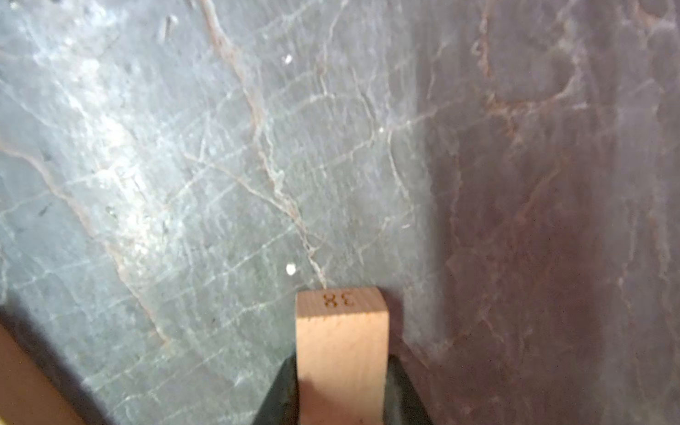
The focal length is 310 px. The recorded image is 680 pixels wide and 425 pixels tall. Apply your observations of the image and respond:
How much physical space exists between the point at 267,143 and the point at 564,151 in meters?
0.09

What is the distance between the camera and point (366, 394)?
90 millimetres

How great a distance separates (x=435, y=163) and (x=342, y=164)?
0.090ft

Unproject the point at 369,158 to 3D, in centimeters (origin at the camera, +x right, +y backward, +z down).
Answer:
(0.8, -8.7, -1.4)

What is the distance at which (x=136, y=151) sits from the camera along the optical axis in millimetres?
78

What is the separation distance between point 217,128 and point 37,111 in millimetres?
42

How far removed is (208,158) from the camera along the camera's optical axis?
8.1 centimetres

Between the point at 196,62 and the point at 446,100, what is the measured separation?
0.219ft

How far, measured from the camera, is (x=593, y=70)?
91 millimetres

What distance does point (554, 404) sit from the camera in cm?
11.9

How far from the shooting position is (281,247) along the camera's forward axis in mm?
90

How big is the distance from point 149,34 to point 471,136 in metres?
0.09

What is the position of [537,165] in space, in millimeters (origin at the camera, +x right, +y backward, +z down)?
(61, -95, -14)

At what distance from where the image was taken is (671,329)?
11.8cm

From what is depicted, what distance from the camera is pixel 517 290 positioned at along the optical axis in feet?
0.34

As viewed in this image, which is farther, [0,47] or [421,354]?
[421,354]

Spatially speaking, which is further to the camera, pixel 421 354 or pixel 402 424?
pixel 421 354

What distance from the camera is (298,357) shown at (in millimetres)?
85

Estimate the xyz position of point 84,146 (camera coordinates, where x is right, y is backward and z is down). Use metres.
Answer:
(-0.064, -0.076, -0.015)
